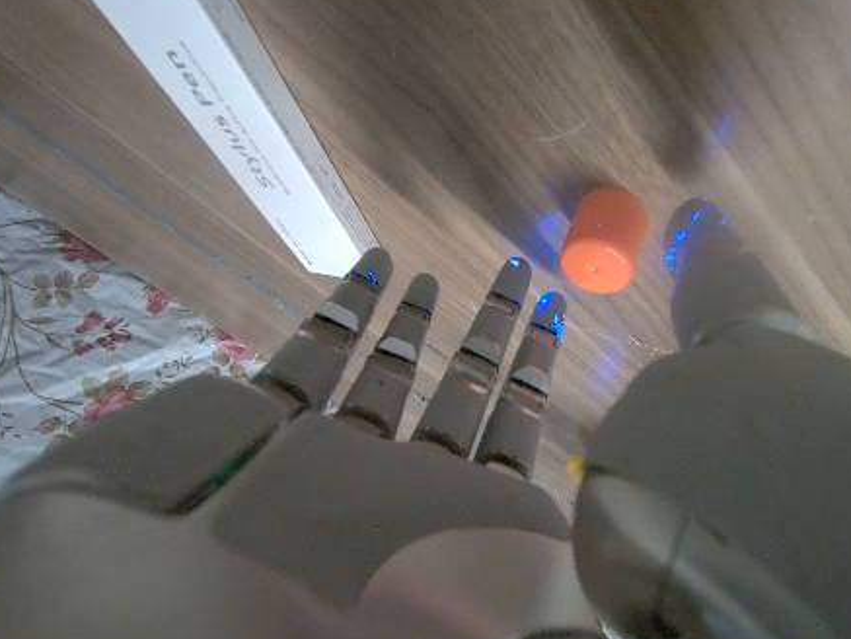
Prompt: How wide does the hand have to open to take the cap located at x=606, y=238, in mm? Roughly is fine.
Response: roughly 25 millimetres

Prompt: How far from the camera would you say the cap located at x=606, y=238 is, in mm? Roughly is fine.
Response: roughly 142 millimetres

